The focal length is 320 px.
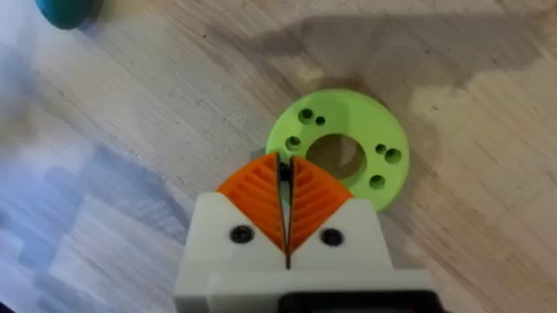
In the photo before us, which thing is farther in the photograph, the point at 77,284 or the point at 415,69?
the point at 77,284

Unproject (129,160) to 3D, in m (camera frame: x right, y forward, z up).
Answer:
(-0.114, 0.237, -0.006)

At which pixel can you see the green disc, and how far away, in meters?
(341, 149), 0.213 meters

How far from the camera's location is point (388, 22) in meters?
0.188

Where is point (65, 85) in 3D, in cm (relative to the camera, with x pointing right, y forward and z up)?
(-15.3, 22.5, 4.7)

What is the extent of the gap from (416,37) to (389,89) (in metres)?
0.033

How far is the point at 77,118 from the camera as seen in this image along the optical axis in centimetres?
23.2

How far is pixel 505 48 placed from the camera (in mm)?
185

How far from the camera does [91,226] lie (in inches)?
10.20

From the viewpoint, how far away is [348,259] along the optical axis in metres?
0.130

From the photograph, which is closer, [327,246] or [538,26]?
[327,246]

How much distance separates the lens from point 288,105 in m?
0.210

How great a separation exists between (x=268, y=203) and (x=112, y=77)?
145 mm

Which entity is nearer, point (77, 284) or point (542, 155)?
point (542, 155)

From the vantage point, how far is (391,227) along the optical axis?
8.99 inches

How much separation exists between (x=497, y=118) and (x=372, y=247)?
0.421ft

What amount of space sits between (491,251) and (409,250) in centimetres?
5.6

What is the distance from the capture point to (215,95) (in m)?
0.214
